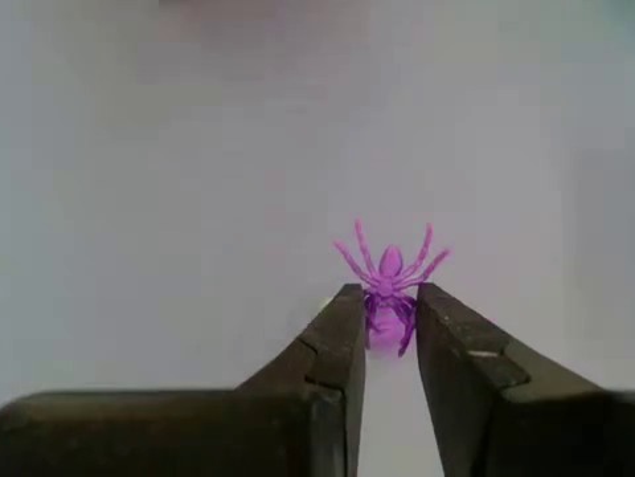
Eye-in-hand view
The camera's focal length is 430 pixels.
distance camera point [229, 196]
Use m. 0.220 m.
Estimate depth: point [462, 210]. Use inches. 9.1 in.
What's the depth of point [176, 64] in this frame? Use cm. 22.9 cm.
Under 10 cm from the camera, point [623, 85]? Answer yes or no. No.
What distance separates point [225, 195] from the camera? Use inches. 8.6 in.
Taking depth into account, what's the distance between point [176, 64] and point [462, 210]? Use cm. 16.9 cm.
